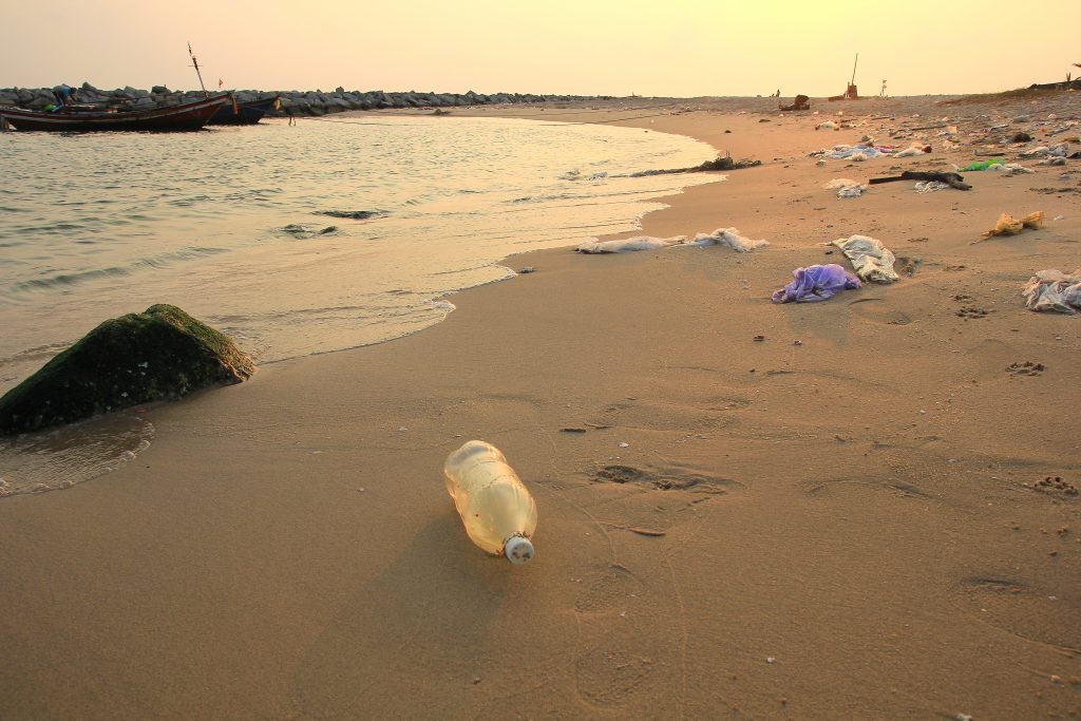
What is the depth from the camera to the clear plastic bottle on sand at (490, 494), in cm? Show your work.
Opposite edges: (452, 451), (530, 560)
Physical size across the line of sight ≈ 38.7 cm
Apparent size = √((530 - 452)² + (560 - 451)²) = 134 px
Focal length ≈ 630 px
Distance = focal length · physical size / apparent size = 630 · 38.7 / 134 = 181.9 cm
